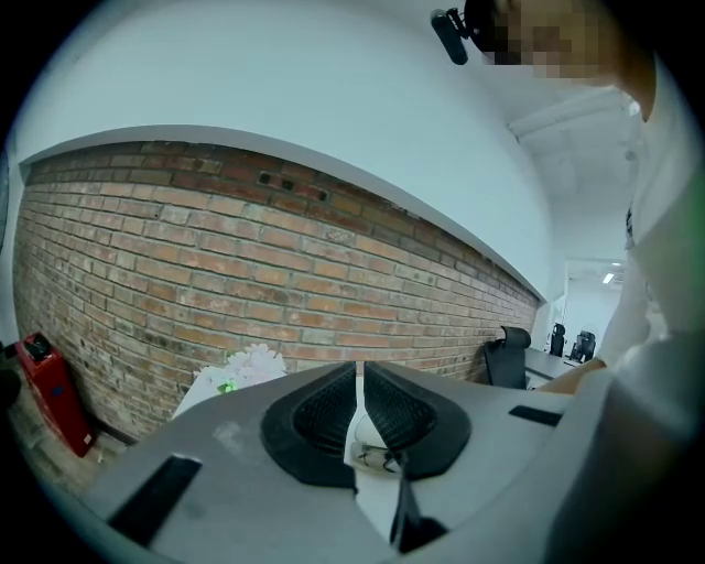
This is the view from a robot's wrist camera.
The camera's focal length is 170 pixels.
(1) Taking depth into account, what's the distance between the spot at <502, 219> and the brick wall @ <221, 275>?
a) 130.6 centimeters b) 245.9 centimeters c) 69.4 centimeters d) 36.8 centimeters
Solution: a)
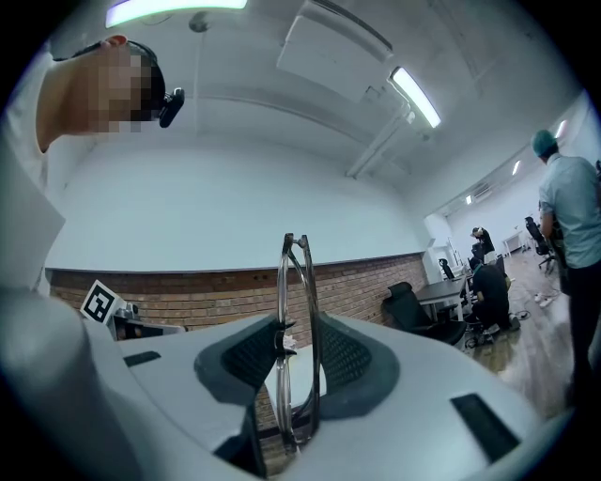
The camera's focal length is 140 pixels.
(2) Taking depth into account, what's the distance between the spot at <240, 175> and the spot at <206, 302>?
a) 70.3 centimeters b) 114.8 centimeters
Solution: b)
